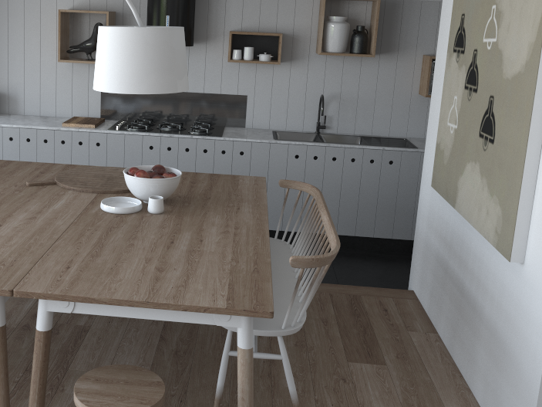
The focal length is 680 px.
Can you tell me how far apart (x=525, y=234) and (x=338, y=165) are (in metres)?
2.84

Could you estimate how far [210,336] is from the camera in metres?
3.84

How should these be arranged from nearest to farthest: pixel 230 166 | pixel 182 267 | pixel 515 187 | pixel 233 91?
pixel 182 267 → pixel 515 187 → pixel 230 166 → pixel 233 91

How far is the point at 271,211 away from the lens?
583 cm

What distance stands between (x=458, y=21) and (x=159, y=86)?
1.83 metres

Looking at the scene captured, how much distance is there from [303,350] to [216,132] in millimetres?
2562

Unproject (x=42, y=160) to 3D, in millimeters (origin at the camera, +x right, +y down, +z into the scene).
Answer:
(-1964, -365, 5666)

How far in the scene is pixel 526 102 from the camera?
2.88 meters

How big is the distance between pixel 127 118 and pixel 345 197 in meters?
2.09

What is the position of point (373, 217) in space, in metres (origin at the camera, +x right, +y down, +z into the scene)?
(0.84, 0.11, 5.86)

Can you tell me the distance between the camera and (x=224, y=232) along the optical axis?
321cm

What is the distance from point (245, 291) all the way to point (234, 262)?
0.99 feet

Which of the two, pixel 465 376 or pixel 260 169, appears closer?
pixel 465 376

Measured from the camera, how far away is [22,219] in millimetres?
3154

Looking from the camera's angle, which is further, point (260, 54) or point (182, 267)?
point (260, 54)

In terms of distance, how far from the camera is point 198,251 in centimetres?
294

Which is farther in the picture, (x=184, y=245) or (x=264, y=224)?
(x=264, y=224)

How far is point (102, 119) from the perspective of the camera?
19.7 feet

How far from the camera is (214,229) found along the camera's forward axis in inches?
128

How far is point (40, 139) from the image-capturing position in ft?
18.4

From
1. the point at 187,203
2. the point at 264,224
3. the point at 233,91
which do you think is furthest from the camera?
the point at 233,91

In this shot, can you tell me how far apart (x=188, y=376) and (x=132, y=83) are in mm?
1476

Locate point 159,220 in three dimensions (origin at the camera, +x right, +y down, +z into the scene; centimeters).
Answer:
(-54, 8, 332)
